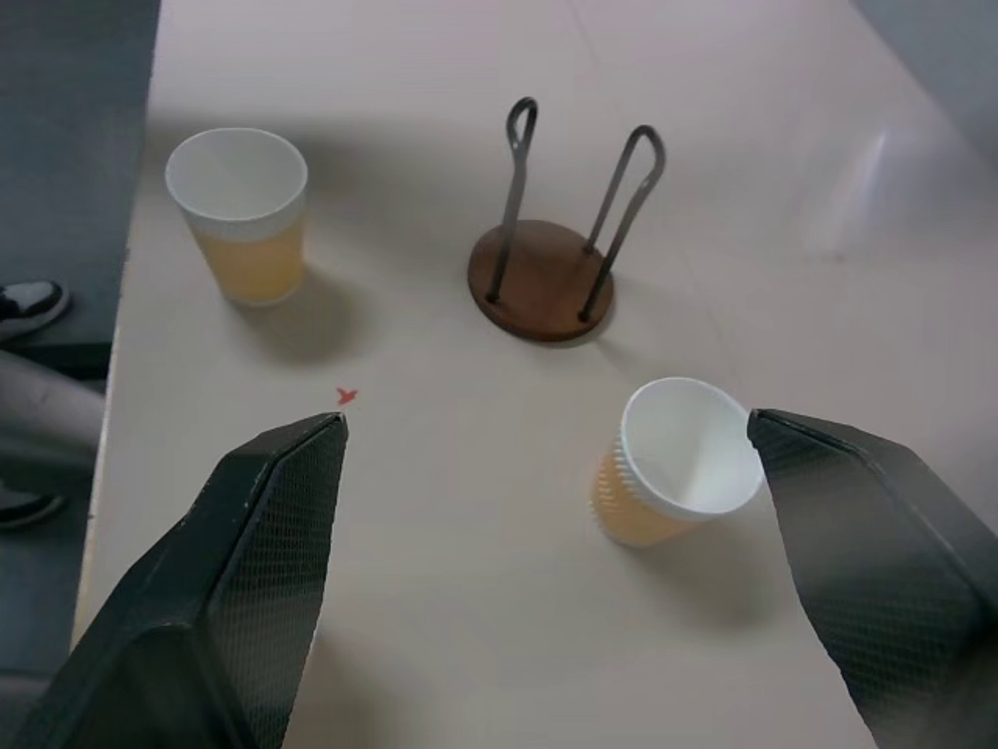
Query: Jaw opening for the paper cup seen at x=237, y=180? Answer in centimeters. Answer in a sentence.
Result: From the image, the width of the paper cup seen at x=237, y=180 is estimated at 6.0 centimeters.
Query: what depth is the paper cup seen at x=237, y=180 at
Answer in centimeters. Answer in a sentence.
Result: The estimated depth of the paper cup seen at x=237, y=180 from the camera is 35.6 centimeters.
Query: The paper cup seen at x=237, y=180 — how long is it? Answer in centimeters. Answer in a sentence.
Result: Judging from the image, the paper cup seen at x=237, y=180 is about 9.8 centimeters long.
